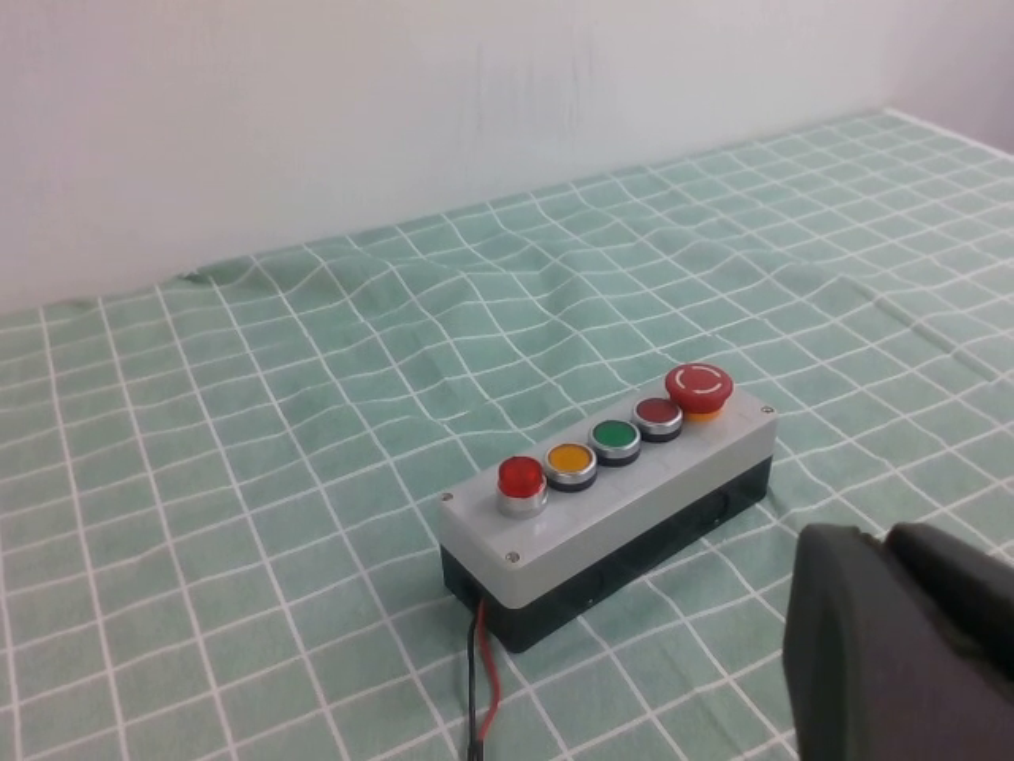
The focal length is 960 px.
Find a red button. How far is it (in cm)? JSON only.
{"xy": [699, 387], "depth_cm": 55.4}
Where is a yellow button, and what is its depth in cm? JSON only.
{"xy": [567, 458], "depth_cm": 51.7}
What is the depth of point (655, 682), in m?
0.492
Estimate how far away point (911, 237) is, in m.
0.850
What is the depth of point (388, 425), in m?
0.670
